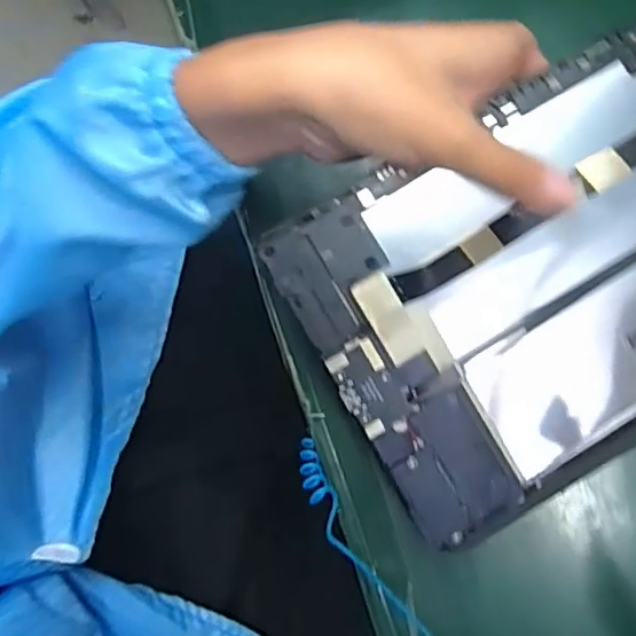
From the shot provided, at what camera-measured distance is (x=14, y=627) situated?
292 millimetres

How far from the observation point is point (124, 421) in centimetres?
41.9

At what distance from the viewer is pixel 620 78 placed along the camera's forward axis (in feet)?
0.813

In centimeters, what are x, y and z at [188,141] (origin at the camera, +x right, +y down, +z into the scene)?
(-5.1, -7.2, 26.2)

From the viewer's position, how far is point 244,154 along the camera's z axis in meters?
0.274

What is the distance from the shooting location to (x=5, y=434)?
342 mm

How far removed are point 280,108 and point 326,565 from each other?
1.166 ft

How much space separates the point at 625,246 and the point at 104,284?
0.364m

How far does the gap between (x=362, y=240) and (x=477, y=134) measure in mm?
66

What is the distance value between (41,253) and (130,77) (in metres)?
0.085

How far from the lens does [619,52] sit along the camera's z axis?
244 mm

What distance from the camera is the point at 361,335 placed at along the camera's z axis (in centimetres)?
27.6

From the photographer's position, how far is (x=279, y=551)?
1.635ft

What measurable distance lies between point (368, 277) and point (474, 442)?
0.083m

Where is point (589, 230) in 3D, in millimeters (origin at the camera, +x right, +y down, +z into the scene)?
(116, -37, 258)

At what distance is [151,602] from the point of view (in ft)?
1.294

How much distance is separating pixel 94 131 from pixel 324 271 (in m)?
0.106

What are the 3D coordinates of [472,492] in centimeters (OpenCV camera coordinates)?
(6.7, 7.0, 28.2)
